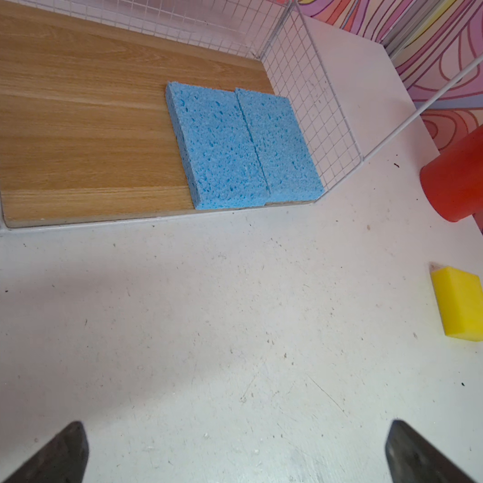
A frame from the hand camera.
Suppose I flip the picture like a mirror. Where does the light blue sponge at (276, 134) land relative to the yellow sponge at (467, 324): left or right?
Right

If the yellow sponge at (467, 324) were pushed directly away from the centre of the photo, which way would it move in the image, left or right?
Right

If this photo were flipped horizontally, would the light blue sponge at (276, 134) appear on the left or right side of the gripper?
Left

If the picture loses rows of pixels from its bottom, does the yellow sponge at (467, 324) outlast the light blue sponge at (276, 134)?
No

